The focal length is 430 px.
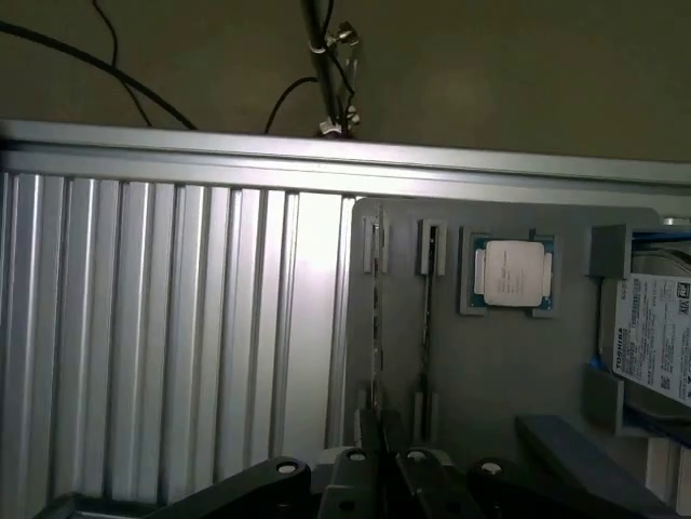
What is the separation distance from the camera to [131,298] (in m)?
0.300

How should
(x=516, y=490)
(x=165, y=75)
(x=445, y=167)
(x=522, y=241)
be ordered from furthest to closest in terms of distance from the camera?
(x=165, y=75) > (x=445, y=167) > (x=522, y=241) > (x=516, y=490)

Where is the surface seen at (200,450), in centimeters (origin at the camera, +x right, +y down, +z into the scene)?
(-10.3, 13.2, 30.1)

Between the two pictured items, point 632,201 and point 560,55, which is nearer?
point 632,201

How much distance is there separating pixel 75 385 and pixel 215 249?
14.2 centimetres

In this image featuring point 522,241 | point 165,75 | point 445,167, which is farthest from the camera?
point 165,75

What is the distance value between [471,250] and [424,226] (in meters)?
0.037

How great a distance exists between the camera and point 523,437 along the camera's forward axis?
0.282 meters

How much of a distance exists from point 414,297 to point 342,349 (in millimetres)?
62

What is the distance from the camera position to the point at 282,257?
0.300m

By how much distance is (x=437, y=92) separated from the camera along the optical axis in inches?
44.19

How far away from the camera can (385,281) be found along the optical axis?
11.28 inches

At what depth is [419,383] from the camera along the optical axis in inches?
11.18

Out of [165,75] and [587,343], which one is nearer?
[587,343]

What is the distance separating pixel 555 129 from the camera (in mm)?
1116

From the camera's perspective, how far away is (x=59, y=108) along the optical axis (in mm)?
1131

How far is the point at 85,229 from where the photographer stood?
300 mm

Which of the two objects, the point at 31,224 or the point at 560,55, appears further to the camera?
the point at 560,55

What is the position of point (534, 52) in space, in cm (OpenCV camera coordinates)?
(50.6, -56.4, 111.9)

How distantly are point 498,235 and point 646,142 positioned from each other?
1121mm

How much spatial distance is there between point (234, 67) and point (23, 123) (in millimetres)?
921

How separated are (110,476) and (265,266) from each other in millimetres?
189

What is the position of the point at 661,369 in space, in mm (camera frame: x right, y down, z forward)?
(164, 54, 217)
